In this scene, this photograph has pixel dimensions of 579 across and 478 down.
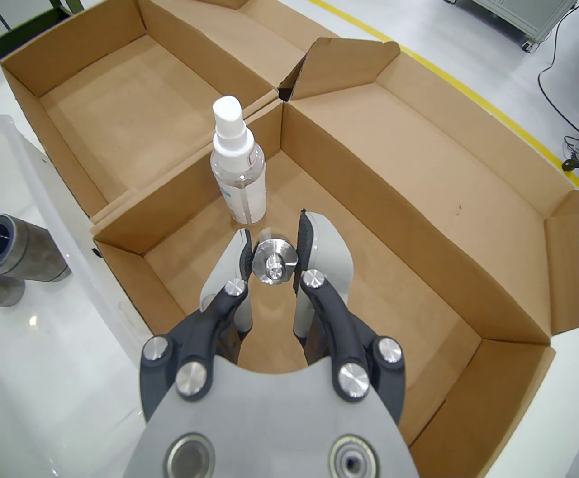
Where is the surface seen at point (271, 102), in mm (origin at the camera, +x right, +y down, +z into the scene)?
(-11, -128, 212)

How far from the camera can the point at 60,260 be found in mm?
205

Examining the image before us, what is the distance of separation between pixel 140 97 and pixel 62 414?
381 millimetres

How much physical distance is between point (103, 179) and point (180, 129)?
11.2cm

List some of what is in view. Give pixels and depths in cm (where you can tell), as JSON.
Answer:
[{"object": "bottle", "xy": [236, 166], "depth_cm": 14.4}, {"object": "grey metal cylinder", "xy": [26, 253]}]

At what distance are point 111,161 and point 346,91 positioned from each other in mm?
308

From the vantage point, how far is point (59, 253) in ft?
0.66

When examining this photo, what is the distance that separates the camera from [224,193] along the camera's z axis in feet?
0.58

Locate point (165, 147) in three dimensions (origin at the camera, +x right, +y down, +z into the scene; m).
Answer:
(-0.148, -0.106, 0.270)

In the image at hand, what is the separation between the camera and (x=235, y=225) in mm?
241

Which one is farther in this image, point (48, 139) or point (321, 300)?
point (48, 139)

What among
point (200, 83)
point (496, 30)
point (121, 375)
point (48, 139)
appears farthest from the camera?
point (496, 30)

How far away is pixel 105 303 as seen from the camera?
0.405ft

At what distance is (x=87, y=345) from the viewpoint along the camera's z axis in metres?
0.20

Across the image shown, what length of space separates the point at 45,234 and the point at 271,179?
0.23 m

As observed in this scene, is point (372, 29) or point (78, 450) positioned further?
point (372, 29)

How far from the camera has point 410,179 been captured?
0.652ft

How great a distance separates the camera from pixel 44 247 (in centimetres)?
18.6
